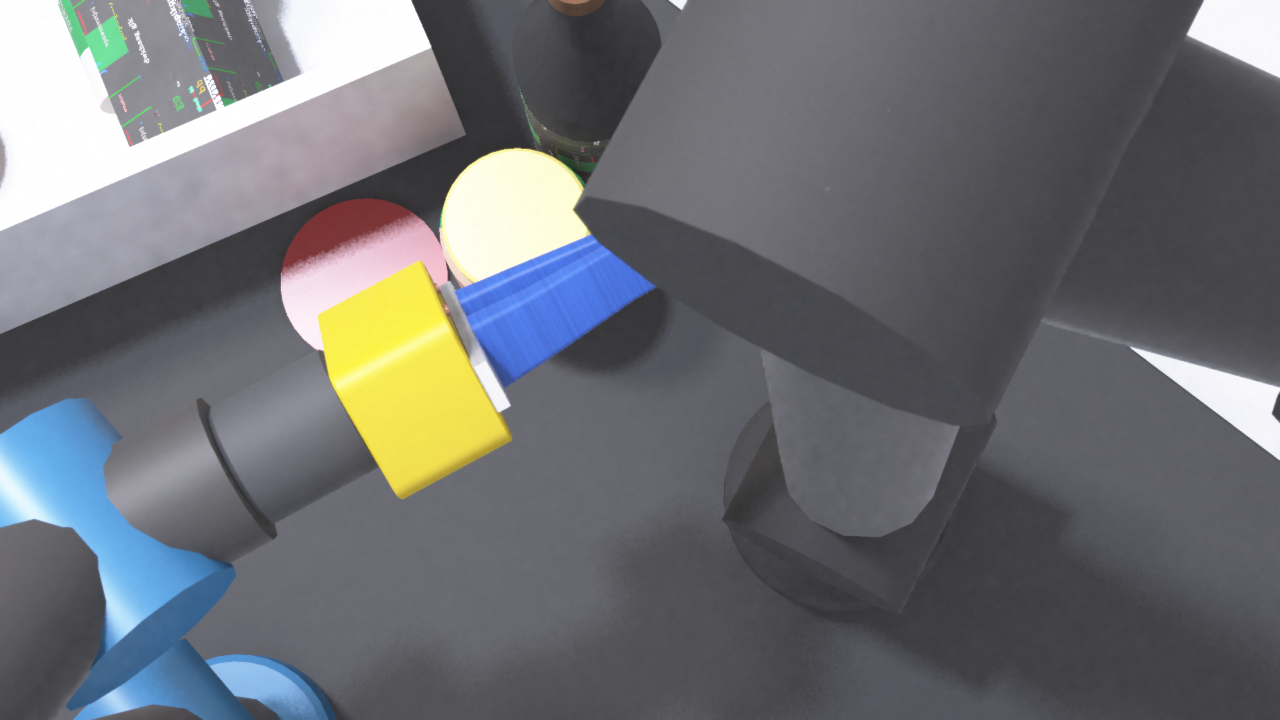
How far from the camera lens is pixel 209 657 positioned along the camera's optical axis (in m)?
1.155

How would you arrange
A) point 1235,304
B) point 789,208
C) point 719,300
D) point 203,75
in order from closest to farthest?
point 789,208
point 719,300
point 1235,304
point 203,75

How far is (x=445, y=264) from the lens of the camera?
1.184 meters

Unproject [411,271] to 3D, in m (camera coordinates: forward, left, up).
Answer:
(0.820, 0.094, 0.036)

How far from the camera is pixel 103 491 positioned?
0.763 meters

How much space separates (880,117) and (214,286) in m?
0.854

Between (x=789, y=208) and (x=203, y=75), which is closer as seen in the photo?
(x=789, y=208)

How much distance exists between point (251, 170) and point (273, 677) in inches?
11.10

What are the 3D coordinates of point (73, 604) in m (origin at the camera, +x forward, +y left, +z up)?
(0.730, 0.206, -0.089)

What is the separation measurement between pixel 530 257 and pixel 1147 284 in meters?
0.618

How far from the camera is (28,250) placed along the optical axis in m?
1.069

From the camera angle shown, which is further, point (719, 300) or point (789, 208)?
point (719, 300)

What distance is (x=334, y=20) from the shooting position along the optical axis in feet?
3.969

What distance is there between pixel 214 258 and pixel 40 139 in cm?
12.9

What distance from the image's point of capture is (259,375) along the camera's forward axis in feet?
3.872

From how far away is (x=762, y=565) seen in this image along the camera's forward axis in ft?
3.682

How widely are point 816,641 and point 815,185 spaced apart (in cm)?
79.0

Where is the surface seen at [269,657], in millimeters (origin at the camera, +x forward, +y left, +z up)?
(1150, 213, -171)

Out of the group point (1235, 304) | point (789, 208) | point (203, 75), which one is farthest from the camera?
point (203, 75)

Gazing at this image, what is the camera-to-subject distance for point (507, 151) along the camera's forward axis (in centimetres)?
106.4

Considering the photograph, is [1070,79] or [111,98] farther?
[111,98]

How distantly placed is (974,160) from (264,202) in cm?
82.1

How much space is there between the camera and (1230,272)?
1.552 ft
